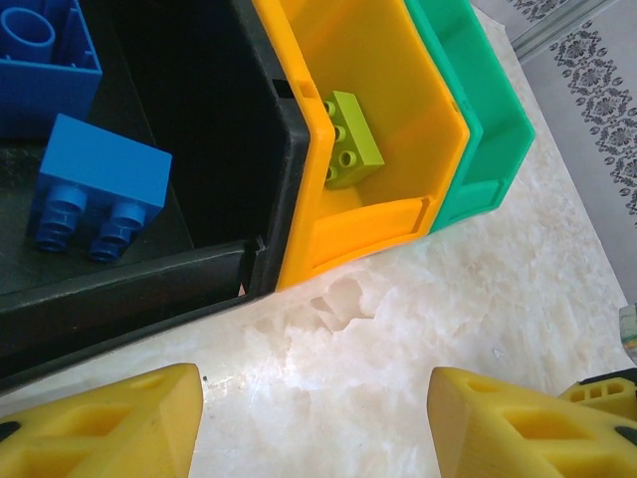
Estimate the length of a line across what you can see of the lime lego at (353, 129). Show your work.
True size: about 5.3 cm
Edges: (353, 93), (354, 183)
Size in pixels = sqrt((354 - 353)^2 + (183 - 93)^2) = 90 px
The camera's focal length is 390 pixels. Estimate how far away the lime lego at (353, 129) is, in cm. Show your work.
Depth = focal length * true size / size in pixels = 390 * 5.3 / 90 = 23.0 cm
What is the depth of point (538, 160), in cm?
55.1
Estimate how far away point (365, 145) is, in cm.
22.2
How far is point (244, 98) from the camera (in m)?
0.128
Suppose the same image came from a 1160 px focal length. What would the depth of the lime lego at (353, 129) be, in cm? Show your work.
Depth = focal length * true size / size in pixels = 1160 * 5.3 / 90 = 68.3 cm
